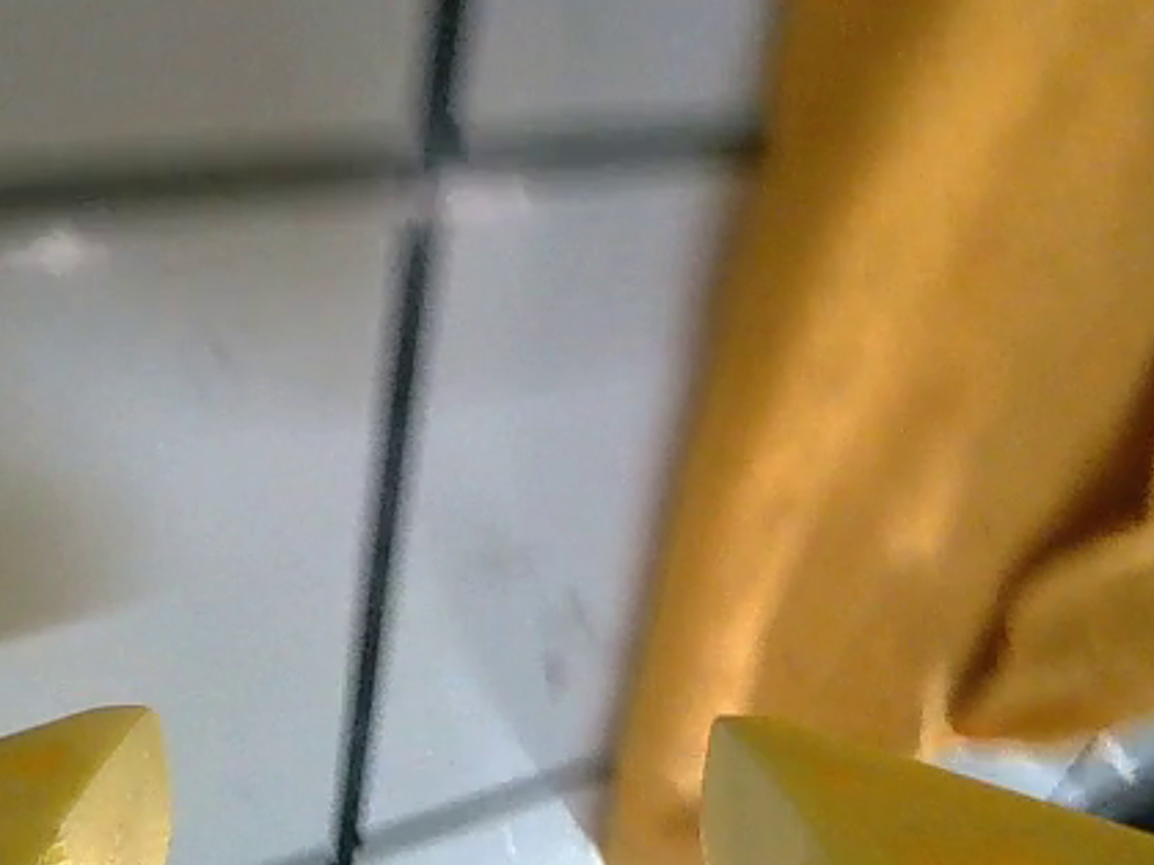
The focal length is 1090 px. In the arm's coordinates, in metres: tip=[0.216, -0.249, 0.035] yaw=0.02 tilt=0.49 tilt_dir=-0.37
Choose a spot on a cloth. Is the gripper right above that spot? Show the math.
Cloth: at (990, 497)
Where the gripper would land: (321, 563)
Offset right in the image ≈ 0.100 m
Offset up in the image ≈ -0.027 m, ignoring height (the point only appears above the landing spot because of the viewpoint)
Image right, in the arm's axes = (cos(yaw), sin(yaw)) = (cos(0.02), sin(0.02)) = (1.000, 0.020)
Image up, in the arm's axes = (-sin(yaw), cos(yaw)) = (-0.020, 1.000)
Move = offset right * image right + offset up * image up = 0.100 * (1.000, 0.020) + (-0.027) * (-0.020, 1.000) = (0.101, -0.025) m
New position = tip + move = (0.216, -0.249) + (0.101, -0.025) = (0.317, -0.274) m
Distance to move = sqrt(0.101^2 + (-0.025)^2) = 0.104 m
Lined up (within 0.02 m)? 0.104 >= 0.02, so no
